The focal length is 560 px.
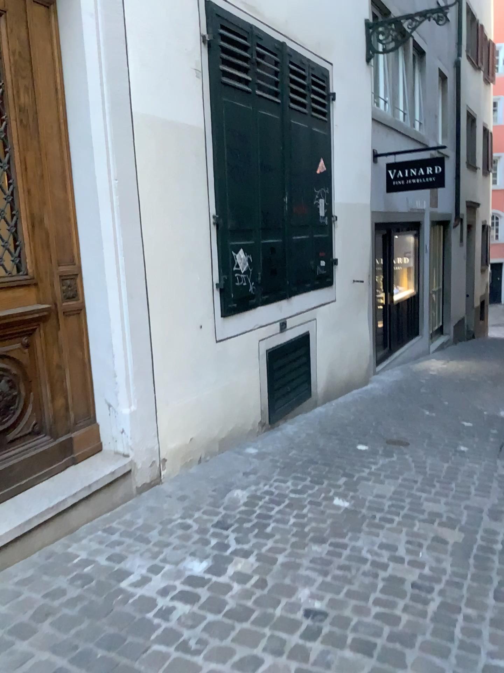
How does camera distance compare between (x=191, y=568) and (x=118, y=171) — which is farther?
(x=118, y=171)

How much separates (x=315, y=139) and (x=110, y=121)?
2557 mm

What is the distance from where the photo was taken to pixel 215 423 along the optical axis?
3.83 meters

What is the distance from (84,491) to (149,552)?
18.1 inches

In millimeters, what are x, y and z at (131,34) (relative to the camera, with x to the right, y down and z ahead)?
(-622, -1531, 2912)

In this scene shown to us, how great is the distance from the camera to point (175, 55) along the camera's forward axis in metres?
3.24

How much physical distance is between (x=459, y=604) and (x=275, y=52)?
382 cm

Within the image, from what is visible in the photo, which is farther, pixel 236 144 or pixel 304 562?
pixel 236 144

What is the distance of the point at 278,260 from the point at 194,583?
9.10 feet

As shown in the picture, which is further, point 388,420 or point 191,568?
point 388,420

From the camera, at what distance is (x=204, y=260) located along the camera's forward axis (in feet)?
11.8

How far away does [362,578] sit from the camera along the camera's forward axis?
7.77 ft

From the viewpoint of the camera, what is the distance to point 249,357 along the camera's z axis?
13.9 feet

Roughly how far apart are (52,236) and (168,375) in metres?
1.03

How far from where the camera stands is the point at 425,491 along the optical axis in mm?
3387

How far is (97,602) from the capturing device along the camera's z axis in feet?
7.11

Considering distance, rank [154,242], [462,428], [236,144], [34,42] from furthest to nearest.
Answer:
[462,428], [236,144], [154,242], [34,42]

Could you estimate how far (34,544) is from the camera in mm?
2508

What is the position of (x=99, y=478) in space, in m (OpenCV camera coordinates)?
(-0.77, 0.76, 2.87)

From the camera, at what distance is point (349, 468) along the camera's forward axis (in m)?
3.74

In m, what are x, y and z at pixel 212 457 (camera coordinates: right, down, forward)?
(-0.26, 0.88, 3.83)

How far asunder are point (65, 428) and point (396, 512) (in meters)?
1.84

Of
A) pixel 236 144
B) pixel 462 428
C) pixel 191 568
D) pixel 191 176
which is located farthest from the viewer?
pixel 462 428
